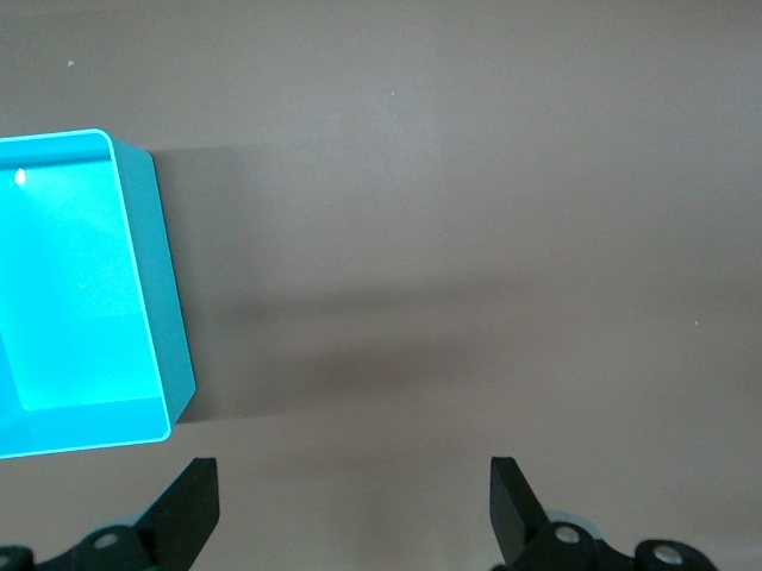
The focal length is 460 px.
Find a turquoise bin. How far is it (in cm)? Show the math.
Pixel: (167, 344)
Edge pixels: (98, 130), (98, 447)
Size in pixels = 447 - 130 = 317 px
Real size: about 33.6 cm
Distance = focal length * real size / size in pixels = 460 * 33.6 / 317 = 48.8 cm
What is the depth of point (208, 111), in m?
0.516
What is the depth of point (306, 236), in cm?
54.9
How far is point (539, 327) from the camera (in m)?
0.582
